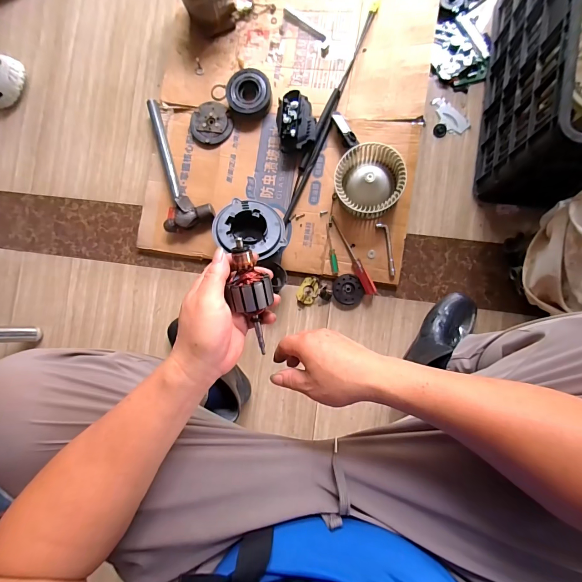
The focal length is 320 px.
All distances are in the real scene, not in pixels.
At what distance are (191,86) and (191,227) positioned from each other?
36.1 cm

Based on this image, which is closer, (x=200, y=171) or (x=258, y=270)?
(x=258, y=270)

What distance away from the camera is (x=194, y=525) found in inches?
13.82

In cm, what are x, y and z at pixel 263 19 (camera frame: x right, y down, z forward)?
(-6.8, -66.9, 79.5)

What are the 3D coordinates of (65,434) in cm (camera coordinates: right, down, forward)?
(-23.2, 14.7, 33.2)

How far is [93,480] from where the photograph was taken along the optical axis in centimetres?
27.3

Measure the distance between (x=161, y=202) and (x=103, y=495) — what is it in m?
0.681

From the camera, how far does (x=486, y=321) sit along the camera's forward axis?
0.721 meters

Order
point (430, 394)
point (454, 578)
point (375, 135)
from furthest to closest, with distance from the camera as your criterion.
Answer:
point (375, 135)
point (454, 578)
point (430, 394)

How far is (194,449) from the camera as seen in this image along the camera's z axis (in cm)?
37.5

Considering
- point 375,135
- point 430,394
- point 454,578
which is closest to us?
point 430,394

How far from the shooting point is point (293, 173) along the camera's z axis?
76.4 centimetres

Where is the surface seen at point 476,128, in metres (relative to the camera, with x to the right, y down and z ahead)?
(0.418, -0.366, 0.729)

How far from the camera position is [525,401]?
26.2 cm

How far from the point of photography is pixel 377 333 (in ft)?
2.448

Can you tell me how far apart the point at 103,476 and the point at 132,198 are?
2.373 feet

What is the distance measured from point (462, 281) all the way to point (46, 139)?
3.680 feet

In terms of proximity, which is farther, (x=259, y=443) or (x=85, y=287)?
(x=85, y=287)

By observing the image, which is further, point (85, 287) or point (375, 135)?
point (85, 287)

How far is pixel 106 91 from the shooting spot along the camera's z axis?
85.1 cm

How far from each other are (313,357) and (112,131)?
861 mm

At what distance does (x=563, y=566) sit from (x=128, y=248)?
914 millimetres

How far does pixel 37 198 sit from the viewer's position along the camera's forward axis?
2.840 ft
